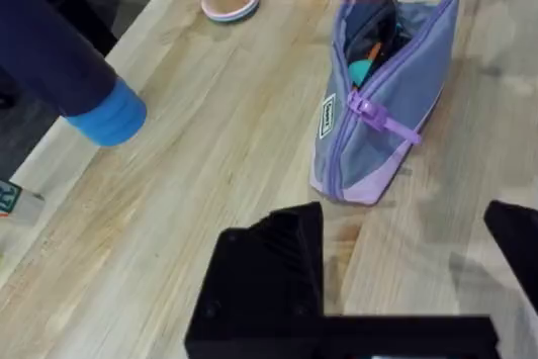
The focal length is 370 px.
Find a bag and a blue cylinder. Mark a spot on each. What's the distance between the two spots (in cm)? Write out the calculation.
Bag: pixel (374, 112), depth ≈ 28.4 cm
Blue cylinder: pixel (51, 60), depth ≈ 33.3 cm
Difference in the image plane ≈ 29.2 cm
Depth difference = 33.3 - 28.4 = 4.9 cm
Total distance = sqrt(difference in the image plane^2 + depth difference^2) = sqrt(29.2^2 + 4.9^2) = 29.6 cm
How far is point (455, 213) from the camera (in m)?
0.330
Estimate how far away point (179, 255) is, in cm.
35.3
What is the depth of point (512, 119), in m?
0.364
